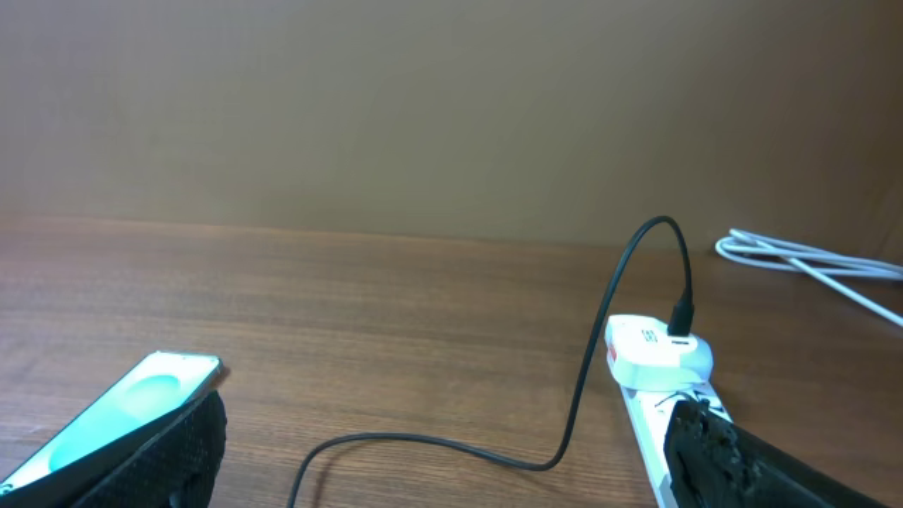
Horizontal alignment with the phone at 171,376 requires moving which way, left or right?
Left, as far as I can tell.
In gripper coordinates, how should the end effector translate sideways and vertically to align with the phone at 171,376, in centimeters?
Shift 22.2 cm to the left and 17.0 cm down.
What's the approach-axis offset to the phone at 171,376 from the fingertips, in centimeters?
Roughly 21.7 cm ahead of the tips.
